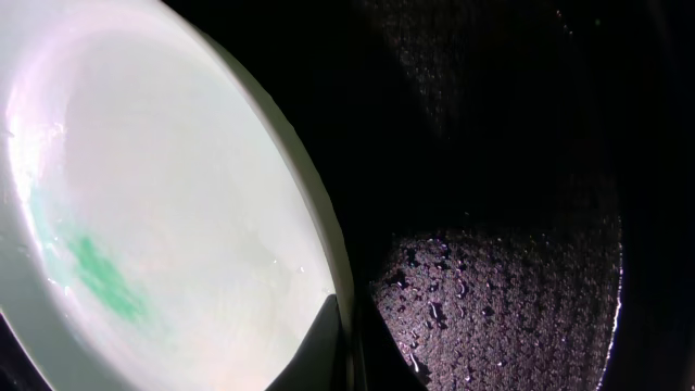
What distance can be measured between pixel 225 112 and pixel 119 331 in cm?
11.5

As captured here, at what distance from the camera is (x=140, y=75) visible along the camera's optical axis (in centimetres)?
11.9

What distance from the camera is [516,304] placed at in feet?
0.345

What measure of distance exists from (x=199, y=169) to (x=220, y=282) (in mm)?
41

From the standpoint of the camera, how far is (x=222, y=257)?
4.86 inches

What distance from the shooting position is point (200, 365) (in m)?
0.141

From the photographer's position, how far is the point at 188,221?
0.412 ft

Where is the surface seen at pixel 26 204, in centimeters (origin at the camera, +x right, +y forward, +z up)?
(-14.3, 15.7, -0.5)

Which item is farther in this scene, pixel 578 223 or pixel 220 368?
pixel 220 368

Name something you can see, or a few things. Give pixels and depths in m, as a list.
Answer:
- plate (163, 217): 0.130 m
- wet tray (510, 270): 0.103 m

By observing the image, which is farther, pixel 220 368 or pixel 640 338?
pixel 220 368

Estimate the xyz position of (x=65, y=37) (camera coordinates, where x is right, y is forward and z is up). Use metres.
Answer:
(-0.102, 0.127, 0.057)

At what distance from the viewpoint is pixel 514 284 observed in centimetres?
10.4

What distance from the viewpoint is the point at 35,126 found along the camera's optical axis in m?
0.144

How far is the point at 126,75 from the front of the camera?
0.121 m

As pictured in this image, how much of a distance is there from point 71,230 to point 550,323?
188mm

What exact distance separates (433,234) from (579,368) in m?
0.059

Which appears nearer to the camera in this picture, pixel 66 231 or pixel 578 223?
pixel 578 223
